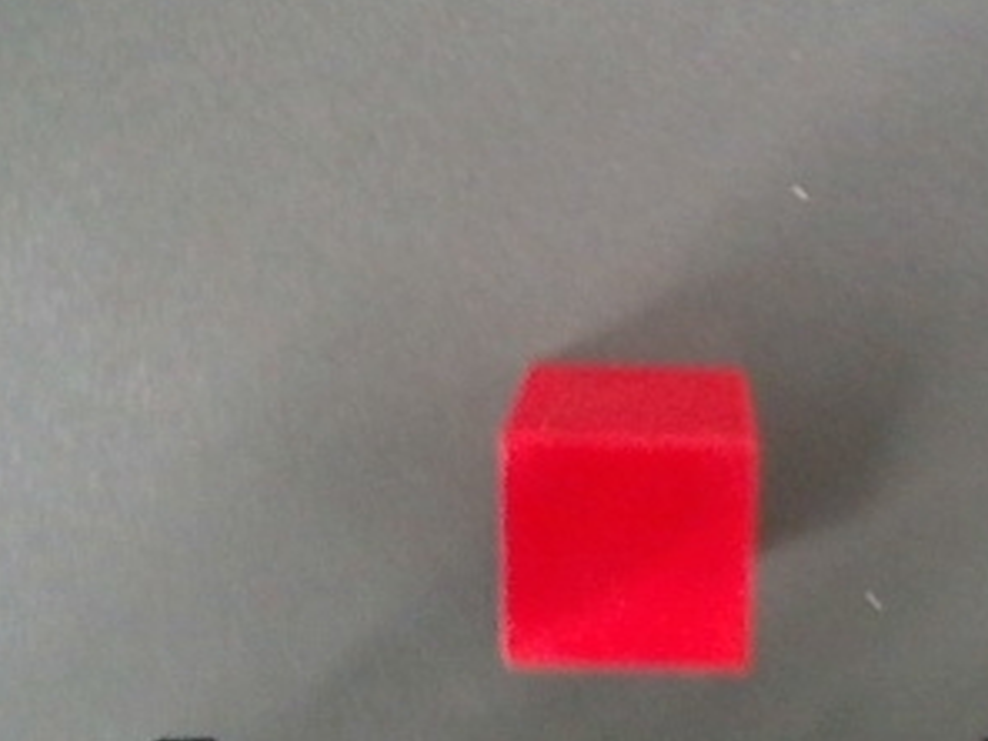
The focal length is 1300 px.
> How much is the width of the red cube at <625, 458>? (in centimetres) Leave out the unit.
3.1
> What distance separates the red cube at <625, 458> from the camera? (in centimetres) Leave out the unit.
16.1
